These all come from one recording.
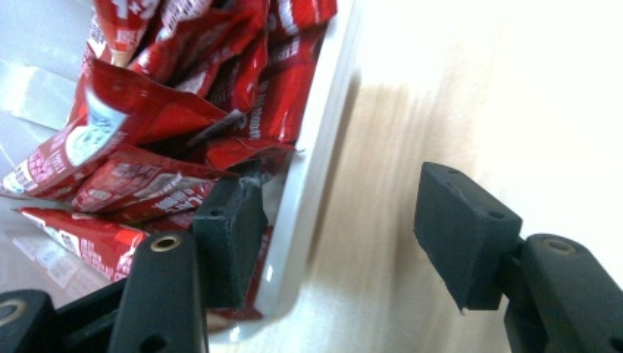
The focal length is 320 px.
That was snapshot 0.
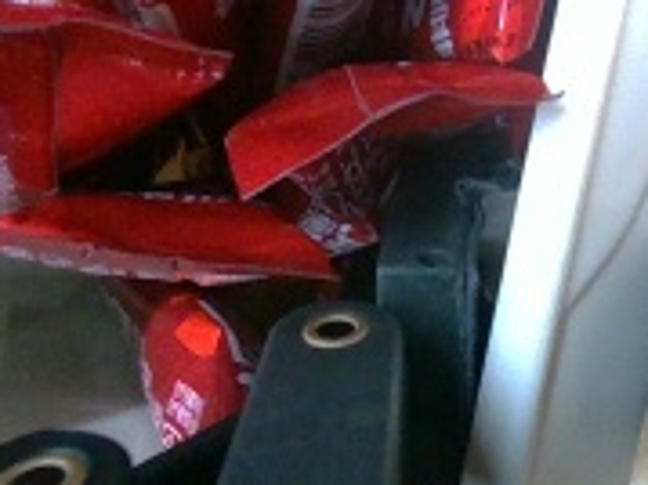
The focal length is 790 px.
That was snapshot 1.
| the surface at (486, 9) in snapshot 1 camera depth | 8 cm |
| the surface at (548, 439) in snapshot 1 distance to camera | 8 cm |
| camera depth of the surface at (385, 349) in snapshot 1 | 7 cm |
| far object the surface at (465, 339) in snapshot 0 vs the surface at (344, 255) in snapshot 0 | the surface at (344, 255) in snapshot 0 |
